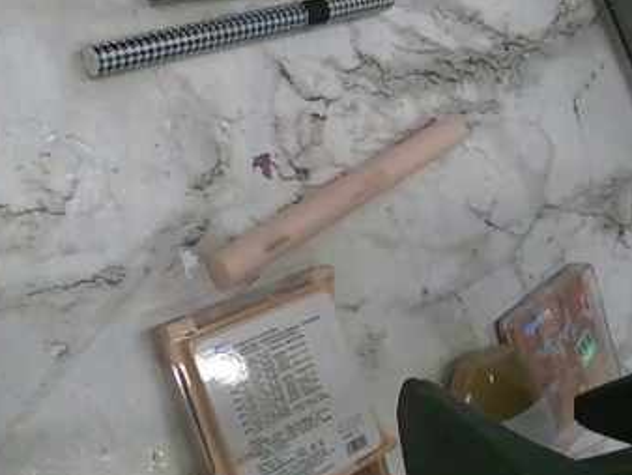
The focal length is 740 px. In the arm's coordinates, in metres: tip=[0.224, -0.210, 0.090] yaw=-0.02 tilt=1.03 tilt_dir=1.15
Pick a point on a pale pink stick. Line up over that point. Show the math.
Pale pink stick: at (337, 202)
Going straight down, the gripper lands at: (51, 376)
Gap right in the image ~ 0.102 m
Gap up in the image ~ 0.059 m
Image right, in the arm's axes = (cos(yaw), sin(yaw)) = (cos(-0.02), sin(-0.02)) = (1.000, -0.020)
Image up, in the arm's axes = (-sin(yaw), cos(yaw)) = (0.020, 1.000)
Move = gap right * image right + gap up * image up = 0.102 * (1.000, -0.020) + 0.059 * (0.020, 1.000) = (0.103, 0.057) m
Goal = tip + move = (0.224, -0.210) + (0.103, 0.057) = (0.327, -0.153) m
Length of the move = sqrt(0.103**2 + 0.057**2) = 0.118 m
Lined up already (within 0.02 m)? 0.118 >= 0.02, so no
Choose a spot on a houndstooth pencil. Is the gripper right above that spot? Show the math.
Houndstooth pencil: at (244, 32)
Going straight down, the gripper lands at: (51, 376)
Gap right in the image ~ 0.062 m
Gap up in the image ~ 0.112 m
Image right, in the arm's axes = (cos(yaw), sin(yaw)) = (cos(-0.02), sin(-0.02)) = (1.000, -0.020)
Image up, in the arm's axes = (-sin(yaw), cos(yaw)) = (0.020, 1.000)
Move = gap right * image right + gap up * image up = 0.062 * (1.000, -0.020) + 0.112 * (0.020, 1.000) = (0.064, 0.111) m
Goal = tip + move = (0.224, -0.210) + (0.064, 0.111) = (0.288, -0.099) m
Length of the move = sqrt(0.064**2 + 0.111**2) = 0.128 m
Lined up (within 0.02 m)? 0.128 >= 0.02, so no
